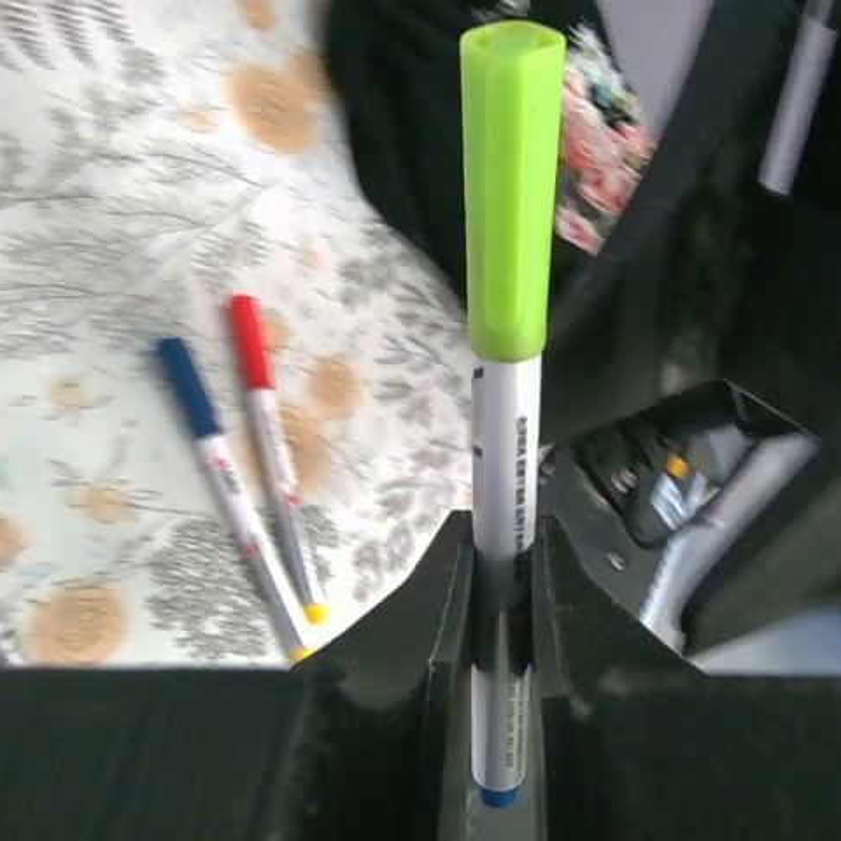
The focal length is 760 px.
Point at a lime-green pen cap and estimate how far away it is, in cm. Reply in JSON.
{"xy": [515, 48], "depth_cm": 8.6}
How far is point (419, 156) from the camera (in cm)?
39.5
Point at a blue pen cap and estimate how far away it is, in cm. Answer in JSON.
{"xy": [176, 354], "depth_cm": 29.1}
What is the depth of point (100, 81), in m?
0.306
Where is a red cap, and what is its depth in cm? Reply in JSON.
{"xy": [253, 349], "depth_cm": 31.7}
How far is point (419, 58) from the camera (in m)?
0.395
